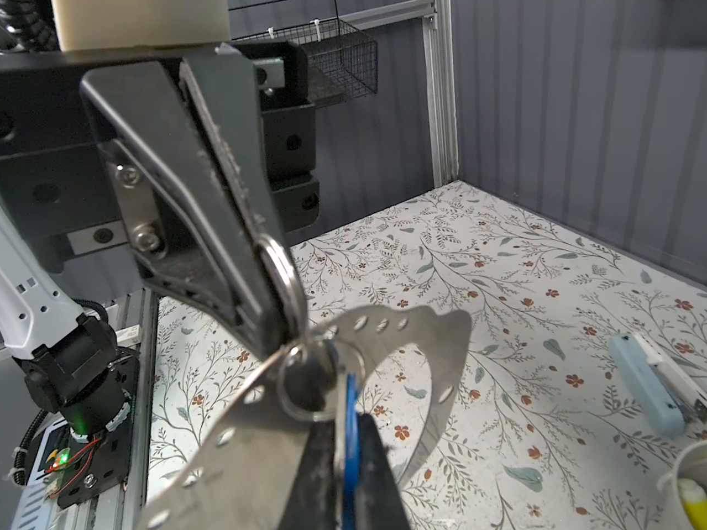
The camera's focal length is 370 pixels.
Prompt: Dragging both straight at the camera, does the yellow marker seen at (702, 512) reach it before the key seen at (350, 415)?
Response: No

Prompt: To back off from the pale blue stapler seen at (656, 386), should the gripper head right or left in the camera's view?
Response: Left

Prompt: Which way would a fan aimed from the yellow marker seen at (702, 512) at the key seen at (350, 415) push the air, right or left as seen by the camera?
Response: Left

Prompt: If a photographer sorted just the key seen at (350, 415) and the yellow marker seen at (702, 512) into near and far layers, would the yellow marker seen at (702, 512) go in the foreground or the background?
Response: The background

Prompt: If the yellow marker seen at (702, 512) started tipping sideways toward the key seen at (350, 415), which side of the yellow marker seen at (702, 512), right or left as the camera sees it, would need a brace?
Response: Left

Prompt: Suppose the wrist-camera picture is spun 180 degrees. Of the yellow marker seen at (702, 512) or the key seen at (350, 415), which ends up closer to the image's top?
Response: The yellow marker

